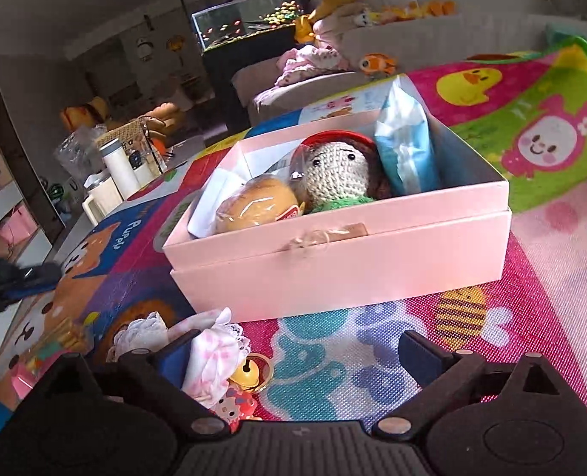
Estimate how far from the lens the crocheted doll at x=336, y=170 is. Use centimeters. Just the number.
21.5
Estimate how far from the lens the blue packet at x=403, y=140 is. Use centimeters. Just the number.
20.9
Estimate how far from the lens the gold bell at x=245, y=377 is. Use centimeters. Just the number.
15.1
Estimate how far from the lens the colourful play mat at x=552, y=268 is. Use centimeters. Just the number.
15.1
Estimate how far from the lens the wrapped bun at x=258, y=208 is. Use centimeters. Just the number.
19.8
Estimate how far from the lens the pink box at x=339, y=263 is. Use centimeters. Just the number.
16.6
